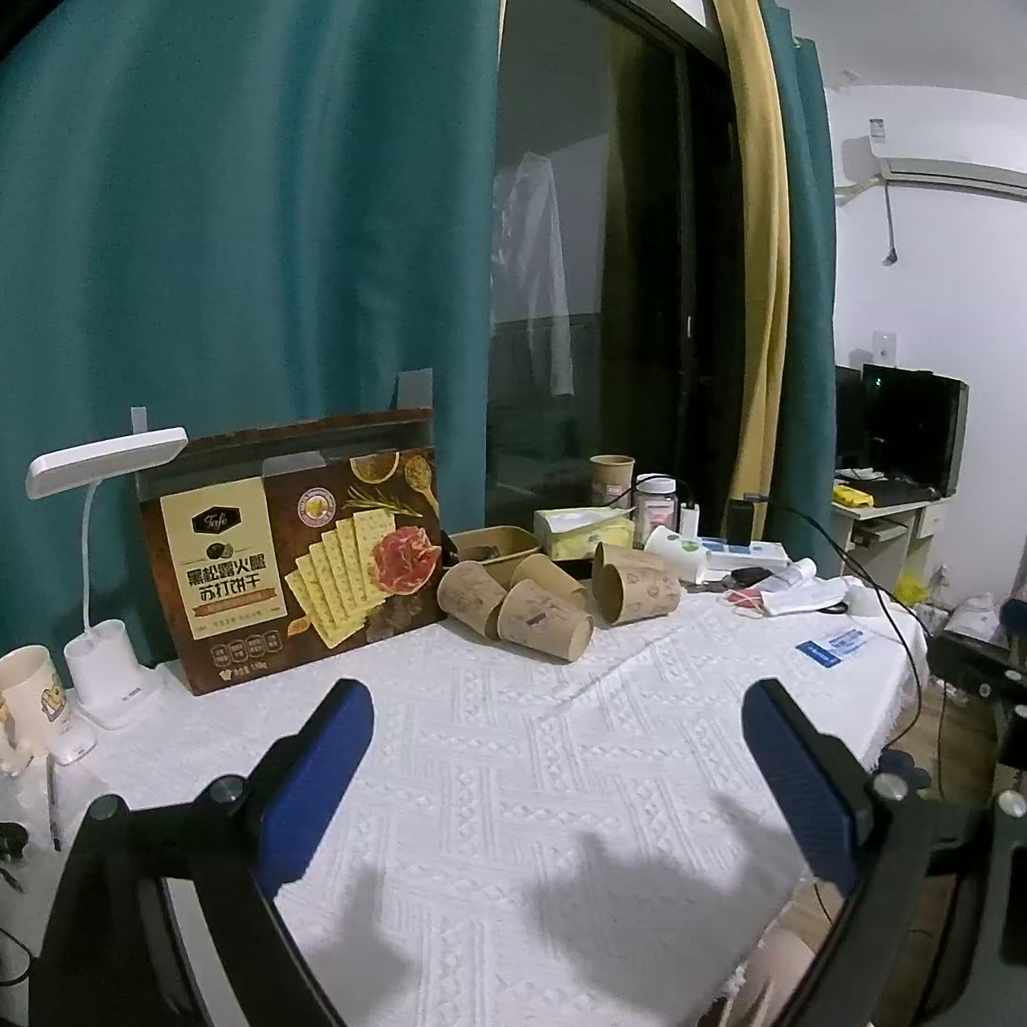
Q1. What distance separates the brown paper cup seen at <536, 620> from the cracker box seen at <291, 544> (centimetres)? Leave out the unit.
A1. 26

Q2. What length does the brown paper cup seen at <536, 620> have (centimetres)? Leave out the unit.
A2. 10

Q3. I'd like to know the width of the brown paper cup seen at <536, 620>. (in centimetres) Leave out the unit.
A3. 6

